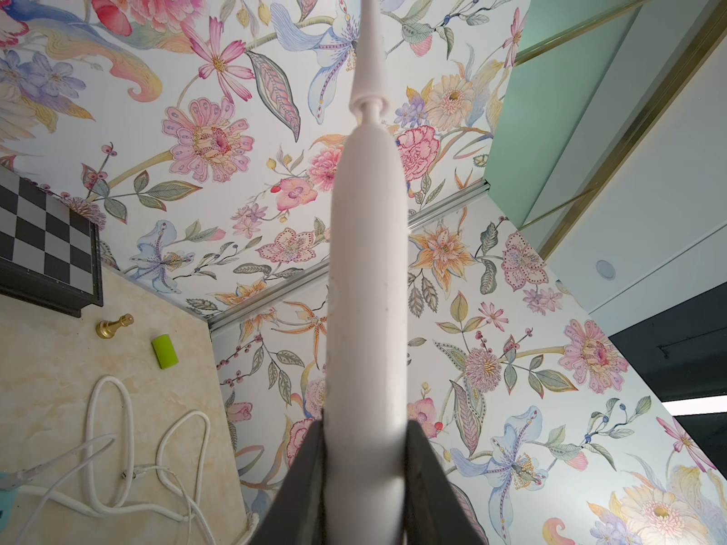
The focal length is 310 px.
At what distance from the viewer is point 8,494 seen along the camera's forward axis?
0.25m

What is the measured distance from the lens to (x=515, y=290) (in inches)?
34.02

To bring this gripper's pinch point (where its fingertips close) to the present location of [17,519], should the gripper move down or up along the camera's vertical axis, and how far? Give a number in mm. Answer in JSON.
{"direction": "down", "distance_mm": 180}

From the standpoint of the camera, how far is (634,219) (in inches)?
68.38

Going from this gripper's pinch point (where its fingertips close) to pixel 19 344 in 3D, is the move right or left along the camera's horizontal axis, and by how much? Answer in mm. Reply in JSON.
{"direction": "left", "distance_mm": 419}

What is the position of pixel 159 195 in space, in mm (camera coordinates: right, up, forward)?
(-366, 129, 549)

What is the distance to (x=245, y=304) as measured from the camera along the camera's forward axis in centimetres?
92.8

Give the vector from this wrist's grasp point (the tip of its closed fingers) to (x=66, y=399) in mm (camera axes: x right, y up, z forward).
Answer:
(-385, -106, 305)

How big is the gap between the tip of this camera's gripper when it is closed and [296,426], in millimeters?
791

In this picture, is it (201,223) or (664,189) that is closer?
(201,223)

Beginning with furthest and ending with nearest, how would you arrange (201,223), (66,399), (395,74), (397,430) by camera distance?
(201,223)
(395,74)
(66,399)
(397,430)

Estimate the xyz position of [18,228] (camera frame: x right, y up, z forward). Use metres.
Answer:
(-0.443, 0.053, 0.395)

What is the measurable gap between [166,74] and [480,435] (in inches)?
34.85

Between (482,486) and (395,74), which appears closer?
(395,74)

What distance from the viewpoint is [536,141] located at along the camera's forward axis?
1.19 meters

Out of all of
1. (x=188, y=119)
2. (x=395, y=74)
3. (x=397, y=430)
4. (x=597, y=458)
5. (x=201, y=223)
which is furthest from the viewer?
(x=597, y=458)

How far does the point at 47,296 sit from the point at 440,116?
30.53 inches

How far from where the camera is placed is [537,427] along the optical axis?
72.4 centimetres

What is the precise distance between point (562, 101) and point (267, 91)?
42.83 inches

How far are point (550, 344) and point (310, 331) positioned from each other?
650 mm

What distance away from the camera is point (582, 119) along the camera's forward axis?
121.8cm

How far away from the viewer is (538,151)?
1.25 m

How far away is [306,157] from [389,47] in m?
0.24

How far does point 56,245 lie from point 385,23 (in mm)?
593

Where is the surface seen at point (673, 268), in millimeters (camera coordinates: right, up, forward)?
(1722, 23, 1680)

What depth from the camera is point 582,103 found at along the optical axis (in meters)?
1.14

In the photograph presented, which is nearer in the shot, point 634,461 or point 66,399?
point 66,399
